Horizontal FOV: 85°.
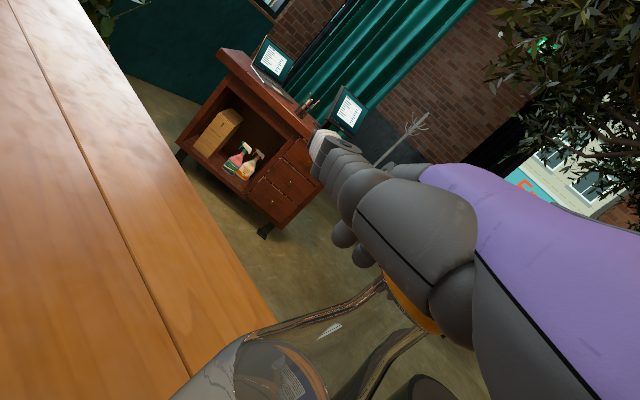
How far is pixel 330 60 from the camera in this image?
3.537 m

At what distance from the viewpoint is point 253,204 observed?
103.42 inches

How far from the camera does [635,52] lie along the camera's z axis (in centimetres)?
102.1

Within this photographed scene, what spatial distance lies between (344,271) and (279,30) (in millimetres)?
2607

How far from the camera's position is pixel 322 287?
2.879m

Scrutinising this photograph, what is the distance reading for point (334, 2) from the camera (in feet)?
12.748

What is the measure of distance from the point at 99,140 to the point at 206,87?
361.4 cm

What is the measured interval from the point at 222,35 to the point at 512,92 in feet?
12.990

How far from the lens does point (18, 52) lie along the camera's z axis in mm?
427

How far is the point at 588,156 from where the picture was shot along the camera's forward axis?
193.0cm

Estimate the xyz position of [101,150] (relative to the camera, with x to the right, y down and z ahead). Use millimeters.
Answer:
(-254, -58, 407)

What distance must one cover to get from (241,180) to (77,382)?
2.561m

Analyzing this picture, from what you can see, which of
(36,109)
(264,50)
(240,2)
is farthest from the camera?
(240,2)

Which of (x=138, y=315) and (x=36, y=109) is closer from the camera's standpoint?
(x=138, y=315)

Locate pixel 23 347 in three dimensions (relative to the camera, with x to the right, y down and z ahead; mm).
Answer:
(-185, 92, 219)

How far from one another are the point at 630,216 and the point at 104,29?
18.169 feet

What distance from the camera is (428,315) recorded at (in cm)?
8.8

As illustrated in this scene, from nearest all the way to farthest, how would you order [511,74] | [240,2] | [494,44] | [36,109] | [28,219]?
[28,219] → [36,109] → [511,74] → [240,2] → [494,44]

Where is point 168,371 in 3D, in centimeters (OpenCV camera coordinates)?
(-11.9, 13.5, 27.5)

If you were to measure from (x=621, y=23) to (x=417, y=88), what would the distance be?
482.6 centimetres

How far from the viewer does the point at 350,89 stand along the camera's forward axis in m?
3.474

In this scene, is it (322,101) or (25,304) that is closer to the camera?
(25,304)

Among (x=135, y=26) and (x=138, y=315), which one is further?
(x=135, y=26)
